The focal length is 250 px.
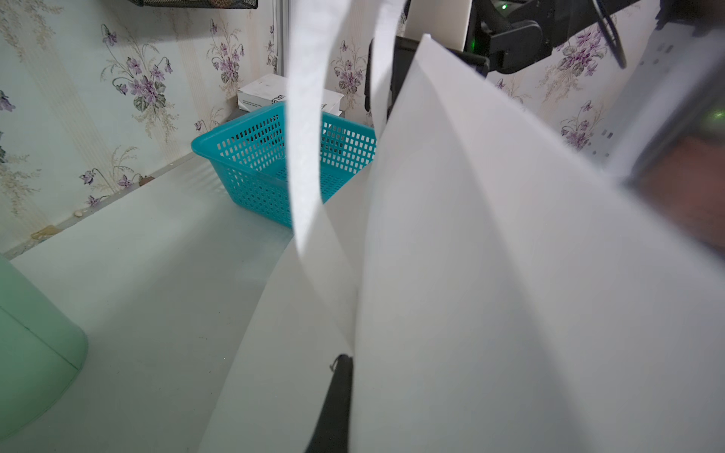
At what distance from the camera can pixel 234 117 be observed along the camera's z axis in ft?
1.946

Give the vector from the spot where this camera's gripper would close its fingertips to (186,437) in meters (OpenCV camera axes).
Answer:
(-0.152, 0.128, 0.131)

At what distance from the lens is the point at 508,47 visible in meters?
0.242

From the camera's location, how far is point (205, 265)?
0.351 m

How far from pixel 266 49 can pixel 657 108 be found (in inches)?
32.53

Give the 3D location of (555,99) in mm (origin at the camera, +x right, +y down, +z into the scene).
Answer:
(517, -305, 666)

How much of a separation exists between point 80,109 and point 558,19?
61.3cm

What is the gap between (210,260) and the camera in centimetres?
35.8

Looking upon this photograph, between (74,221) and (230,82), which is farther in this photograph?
(230,82)

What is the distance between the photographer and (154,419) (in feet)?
0.755

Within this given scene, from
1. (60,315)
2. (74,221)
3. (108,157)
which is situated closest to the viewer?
(60,315)

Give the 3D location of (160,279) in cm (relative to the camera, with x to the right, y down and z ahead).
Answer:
(-25.2, 6.7, 32.5)

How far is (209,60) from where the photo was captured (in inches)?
22.03

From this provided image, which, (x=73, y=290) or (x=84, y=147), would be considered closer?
(x=73, y=290)

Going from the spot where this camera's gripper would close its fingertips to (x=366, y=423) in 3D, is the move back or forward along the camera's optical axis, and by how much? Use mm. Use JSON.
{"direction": "back", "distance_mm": 32}

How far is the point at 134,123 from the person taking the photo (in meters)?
0.447

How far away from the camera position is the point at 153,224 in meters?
0.386

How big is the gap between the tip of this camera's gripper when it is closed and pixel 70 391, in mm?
313

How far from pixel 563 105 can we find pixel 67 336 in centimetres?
99.6

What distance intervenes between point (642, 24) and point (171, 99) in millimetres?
1003

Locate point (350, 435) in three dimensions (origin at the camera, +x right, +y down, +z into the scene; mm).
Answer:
(-2, 51, 65)

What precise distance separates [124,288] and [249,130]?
29.1 centimetres

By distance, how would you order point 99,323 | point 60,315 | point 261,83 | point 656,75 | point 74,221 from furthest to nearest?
point 261,83 → point 74,221 → point 656,75 → point 99,323 → point 60,315

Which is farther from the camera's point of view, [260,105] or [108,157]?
[260,105]

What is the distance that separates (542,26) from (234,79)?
651mm

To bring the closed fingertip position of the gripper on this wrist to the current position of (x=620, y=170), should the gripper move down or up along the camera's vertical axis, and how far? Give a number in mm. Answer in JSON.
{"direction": "up", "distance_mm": 124}

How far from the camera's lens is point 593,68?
612 millimetres
